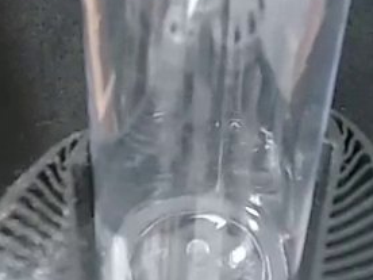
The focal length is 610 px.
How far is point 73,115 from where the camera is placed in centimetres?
23.4

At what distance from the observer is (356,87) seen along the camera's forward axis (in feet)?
0.721

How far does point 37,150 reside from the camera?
0.763 feet

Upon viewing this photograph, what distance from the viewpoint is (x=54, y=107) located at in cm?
23.6

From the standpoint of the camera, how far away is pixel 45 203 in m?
0.144

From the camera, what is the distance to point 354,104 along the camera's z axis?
0.716 feet
